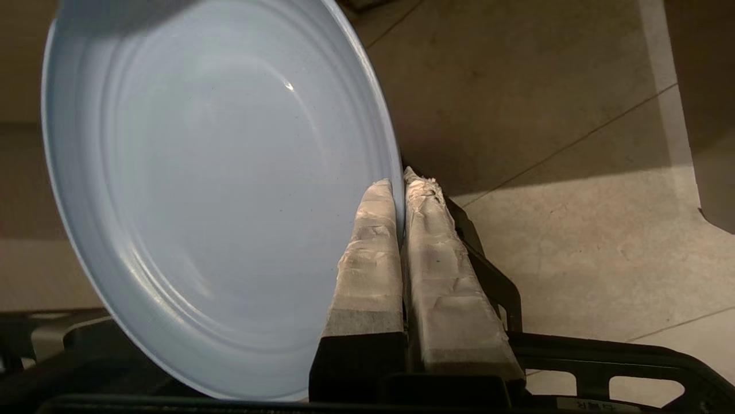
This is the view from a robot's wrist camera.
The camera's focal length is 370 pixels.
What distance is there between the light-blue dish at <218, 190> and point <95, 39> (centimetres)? Somewhere around 8.2 centimetres.
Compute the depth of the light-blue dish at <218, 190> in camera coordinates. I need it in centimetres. It's 18.4 centimetres away.
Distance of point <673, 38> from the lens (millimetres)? 461 millimetres or so.
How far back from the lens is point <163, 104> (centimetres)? About 17.5 centimetres from the camera.
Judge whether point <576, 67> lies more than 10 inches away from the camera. Yes
